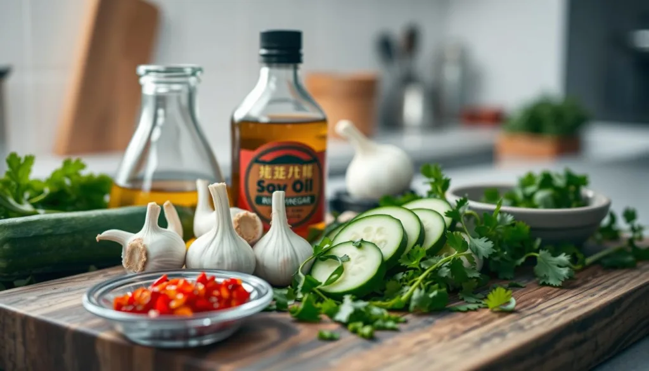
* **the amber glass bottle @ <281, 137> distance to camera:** 0.946 metres
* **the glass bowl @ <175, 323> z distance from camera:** 0.701 metres
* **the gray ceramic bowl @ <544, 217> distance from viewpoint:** 0.914 metres
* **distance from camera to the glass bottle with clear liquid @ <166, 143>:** 0.964 metres
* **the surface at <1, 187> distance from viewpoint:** 0.937 metres
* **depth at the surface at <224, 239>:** 0.832 metres
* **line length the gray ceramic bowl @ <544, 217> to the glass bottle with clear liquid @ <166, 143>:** 0.331 metres
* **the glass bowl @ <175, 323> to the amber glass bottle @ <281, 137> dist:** 0.283 metres
